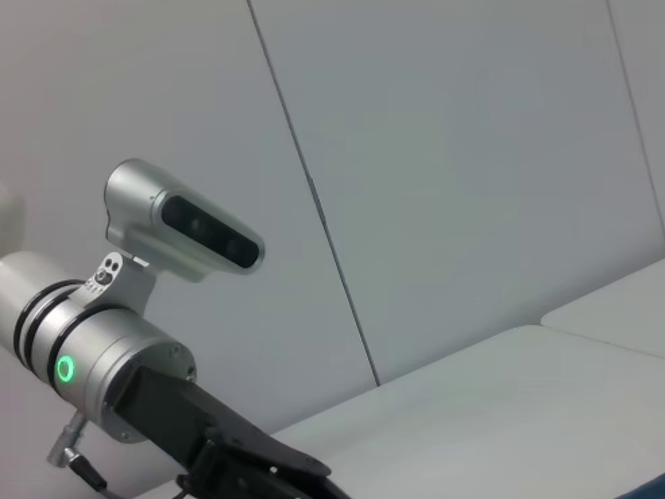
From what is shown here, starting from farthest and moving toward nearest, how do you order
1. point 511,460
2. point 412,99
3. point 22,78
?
point 412,99 > point 22,78 > point 511,460

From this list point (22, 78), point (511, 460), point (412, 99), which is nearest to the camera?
point (511, 460)

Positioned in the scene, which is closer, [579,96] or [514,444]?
[514,444]

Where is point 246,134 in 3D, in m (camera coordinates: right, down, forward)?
(-0.084, -0.112, 0.801)

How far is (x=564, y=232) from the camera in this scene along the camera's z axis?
3.005 ft

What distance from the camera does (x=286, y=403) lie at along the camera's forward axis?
0.838 m

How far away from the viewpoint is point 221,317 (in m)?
0.812

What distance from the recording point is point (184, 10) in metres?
0.770

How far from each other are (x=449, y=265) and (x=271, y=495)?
538 millimetres

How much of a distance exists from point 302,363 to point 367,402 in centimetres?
7.8

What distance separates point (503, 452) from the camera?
0.618m

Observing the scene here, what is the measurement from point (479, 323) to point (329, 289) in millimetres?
177

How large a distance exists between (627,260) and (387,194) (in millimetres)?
307

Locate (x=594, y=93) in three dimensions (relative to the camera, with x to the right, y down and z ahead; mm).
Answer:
(290, -173, 909)

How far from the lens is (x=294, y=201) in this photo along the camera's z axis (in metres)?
0.822

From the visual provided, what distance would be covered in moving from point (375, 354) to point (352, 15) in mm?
347

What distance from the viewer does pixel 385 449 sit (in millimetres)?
695

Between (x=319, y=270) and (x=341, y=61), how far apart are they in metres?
0.211

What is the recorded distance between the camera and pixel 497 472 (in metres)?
0.592

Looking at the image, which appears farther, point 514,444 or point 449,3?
point 449,3

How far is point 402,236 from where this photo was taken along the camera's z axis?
0.859 m

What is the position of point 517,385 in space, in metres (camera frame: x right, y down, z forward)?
(0.167, 0.122, 0.732)

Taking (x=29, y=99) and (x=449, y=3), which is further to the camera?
(x=449, y=3)
